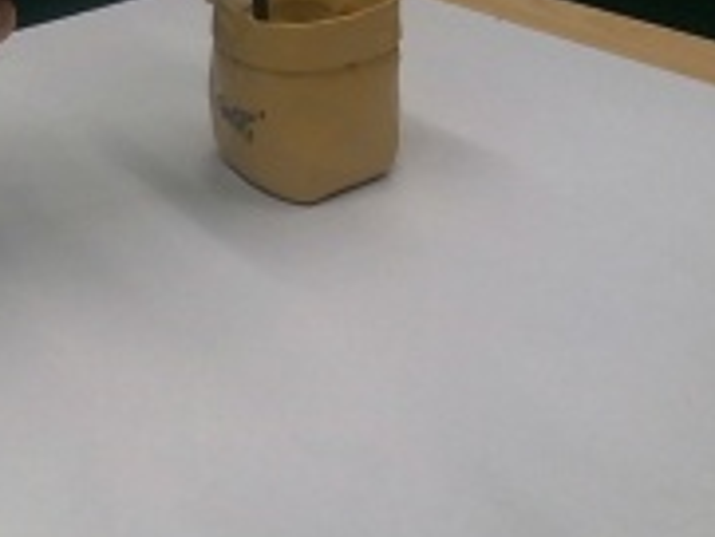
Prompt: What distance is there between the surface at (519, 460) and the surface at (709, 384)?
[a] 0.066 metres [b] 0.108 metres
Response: a

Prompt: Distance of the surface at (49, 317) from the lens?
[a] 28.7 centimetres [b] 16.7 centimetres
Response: a

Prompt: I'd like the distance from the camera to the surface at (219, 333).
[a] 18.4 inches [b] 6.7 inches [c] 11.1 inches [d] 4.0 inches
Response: c

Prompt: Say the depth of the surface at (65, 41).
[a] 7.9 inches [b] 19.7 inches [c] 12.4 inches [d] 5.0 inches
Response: b

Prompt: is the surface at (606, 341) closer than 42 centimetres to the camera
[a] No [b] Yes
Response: b

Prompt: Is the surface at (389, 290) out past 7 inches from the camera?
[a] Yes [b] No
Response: a

